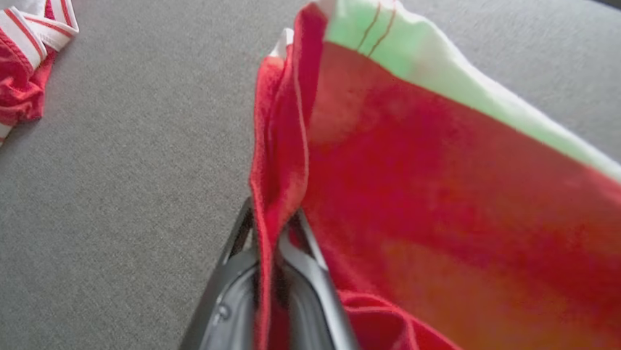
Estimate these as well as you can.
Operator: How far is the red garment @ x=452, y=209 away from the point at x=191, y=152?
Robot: Approximately 13.8 centimetres.
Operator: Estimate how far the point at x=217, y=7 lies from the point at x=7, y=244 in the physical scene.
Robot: Approximately 21.0 centimetres.
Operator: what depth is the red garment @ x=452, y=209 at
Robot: Approximately 14.1 centimetres.
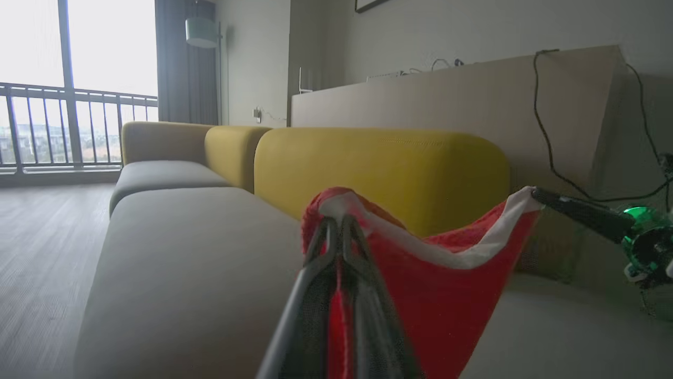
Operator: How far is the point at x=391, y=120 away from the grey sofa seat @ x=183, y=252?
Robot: Approximately 80.6 centimetres.
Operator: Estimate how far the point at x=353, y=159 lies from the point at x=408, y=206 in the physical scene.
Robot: Approximately 22.5 centimetres.
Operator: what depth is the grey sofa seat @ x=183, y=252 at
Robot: Approximately 58.7 centimetres.
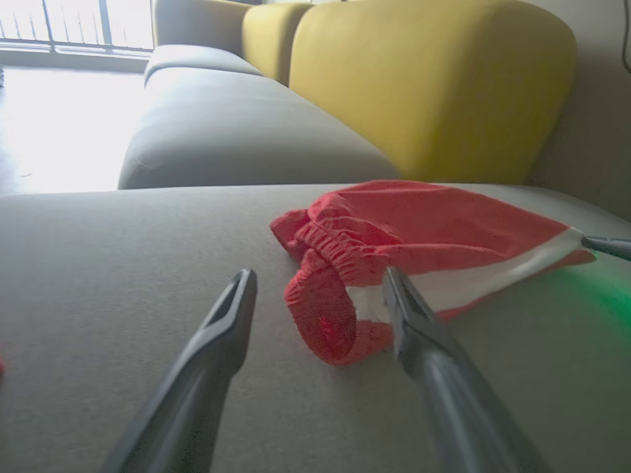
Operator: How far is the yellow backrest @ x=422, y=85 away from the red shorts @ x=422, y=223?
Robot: Approximately 49.2 centimetres.
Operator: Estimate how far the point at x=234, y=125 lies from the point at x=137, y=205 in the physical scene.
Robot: Approximately 38.5 centimetres.
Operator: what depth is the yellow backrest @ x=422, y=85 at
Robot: Approximately 65.5 centimetres.
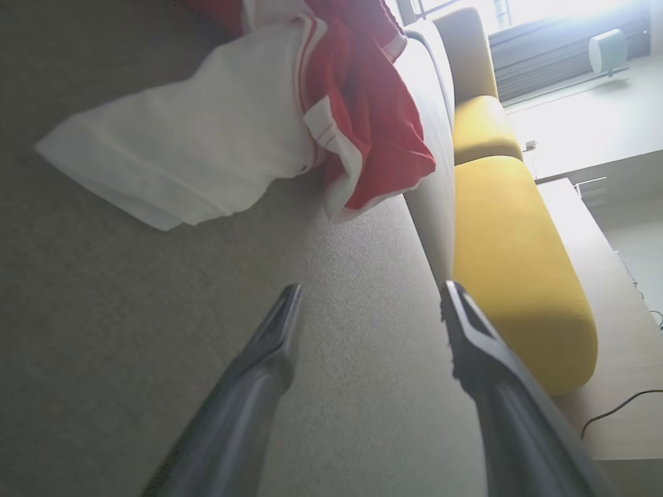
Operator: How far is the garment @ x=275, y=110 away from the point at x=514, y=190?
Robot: Approximately 123.0 centimetres.
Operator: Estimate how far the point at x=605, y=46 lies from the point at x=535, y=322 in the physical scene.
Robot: Approximately 282.7 centimetres.
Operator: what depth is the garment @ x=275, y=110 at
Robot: Approximately 17.5 centimetres.
